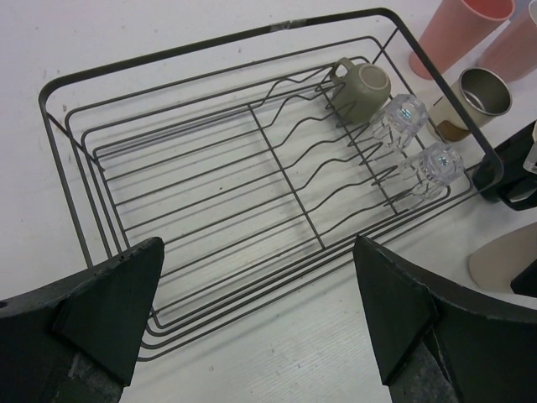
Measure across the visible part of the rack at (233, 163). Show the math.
Actual span ~ 28.3 cm
Edges: (210, 40), (324, 276)
Apparent span = sqrt((324 - 210)**2 + (276 - 40)**2) = 262 px
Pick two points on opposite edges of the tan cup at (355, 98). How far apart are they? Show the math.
Actual span ~ 7.4 cm
Edges: (350, 122), (364, 63)
Apparent span = sqrt((364 - 350)**2 + (122 - 63)**2) = 61 px
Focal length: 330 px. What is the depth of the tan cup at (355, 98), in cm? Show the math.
Depth = focal length * actual span / apparent span = 330 * 7.4 / 61 = 40.0 cm
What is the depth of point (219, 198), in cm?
39.2
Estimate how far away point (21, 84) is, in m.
0.392
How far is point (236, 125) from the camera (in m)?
0.429
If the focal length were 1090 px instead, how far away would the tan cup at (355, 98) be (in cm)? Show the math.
Depth = focal length * actual span / apparent span = 1090 * 7.4 / 61 = 132.2 cm
